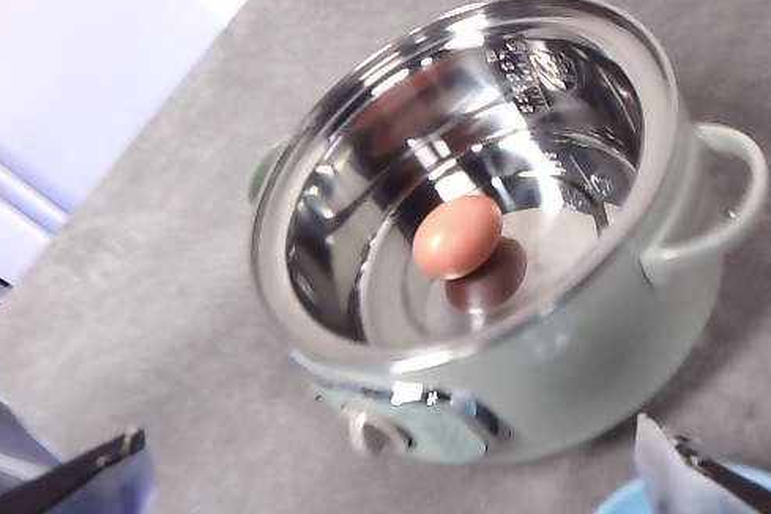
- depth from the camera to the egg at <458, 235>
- Depth: 0.404 metres.
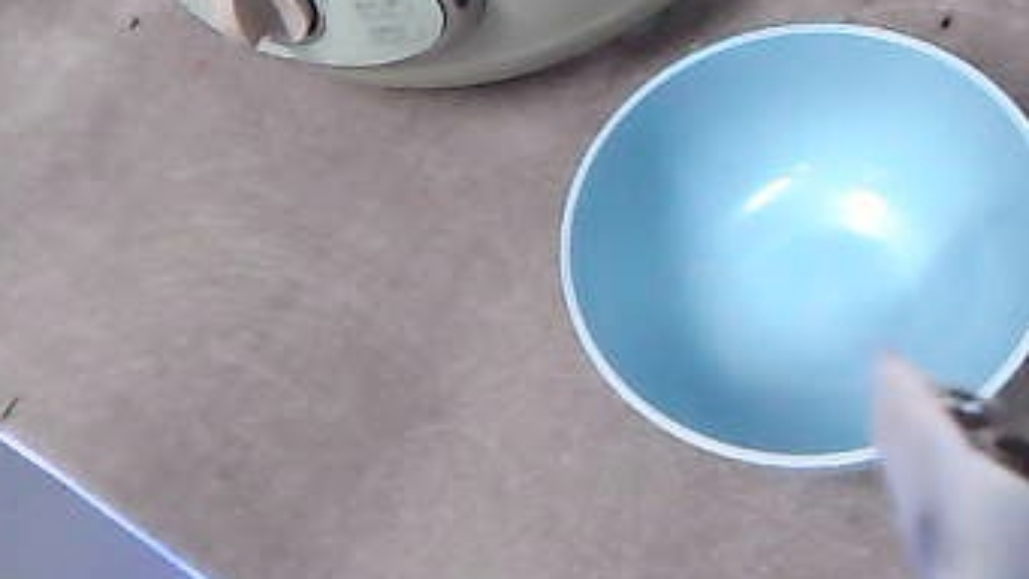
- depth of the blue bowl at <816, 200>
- Depth: 0.385 metres.
